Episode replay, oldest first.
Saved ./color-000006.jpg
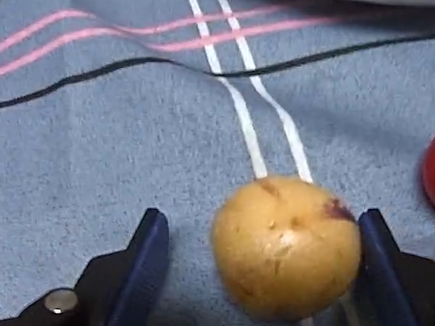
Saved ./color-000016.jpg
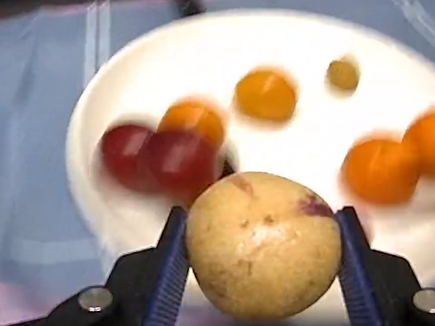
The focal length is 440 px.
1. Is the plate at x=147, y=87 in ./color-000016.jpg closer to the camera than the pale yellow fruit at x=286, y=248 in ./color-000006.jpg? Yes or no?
No
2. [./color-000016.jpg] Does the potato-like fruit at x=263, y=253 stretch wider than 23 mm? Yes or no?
Yes
